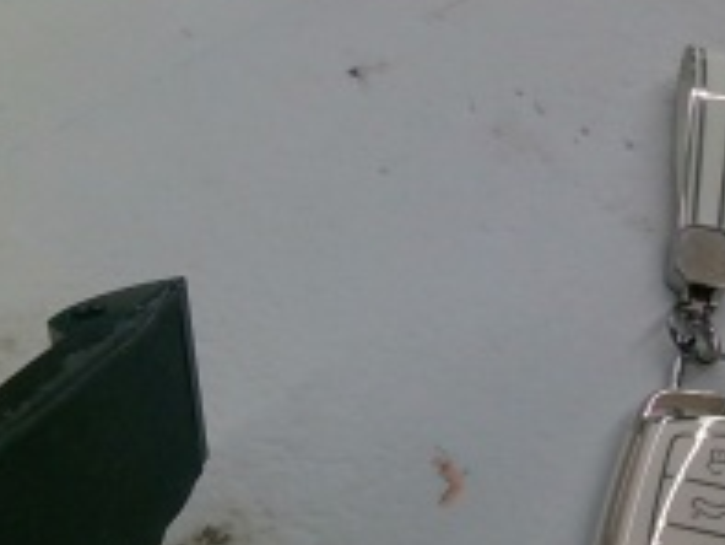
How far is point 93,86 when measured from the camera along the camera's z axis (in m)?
0.254

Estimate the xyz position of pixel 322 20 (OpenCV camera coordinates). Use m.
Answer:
(-0.012, -0.084, 0.272)

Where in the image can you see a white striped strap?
(712, 141)

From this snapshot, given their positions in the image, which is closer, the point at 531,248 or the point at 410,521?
the point at 410,521

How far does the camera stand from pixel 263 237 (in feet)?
0.709

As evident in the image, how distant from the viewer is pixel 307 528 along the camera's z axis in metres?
0.169

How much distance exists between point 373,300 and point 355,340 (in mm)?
12

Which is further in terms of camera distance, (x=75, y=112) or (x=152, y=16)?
(x=152, y=16)

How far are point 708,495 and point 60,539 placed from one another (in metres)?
0.124

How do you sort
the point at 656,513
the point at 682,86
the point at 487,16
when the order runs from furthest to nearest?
the point at 487,16 → the point at 682,86 → the point at 656,513

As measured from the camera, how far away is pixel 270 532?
16.8 centimetres

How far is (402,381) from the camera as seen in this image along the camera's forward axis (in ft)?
0.617

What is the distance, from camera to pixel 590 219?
0.706ft

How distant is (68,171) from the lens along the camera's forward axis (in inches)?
9.18

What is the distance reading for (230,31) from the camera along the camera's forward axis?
269mm

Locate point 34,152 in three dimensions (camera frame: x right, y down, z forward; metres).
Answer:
(-0.088, -0.033, 0.237)

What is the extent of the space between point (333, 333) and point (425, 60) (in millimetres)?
107
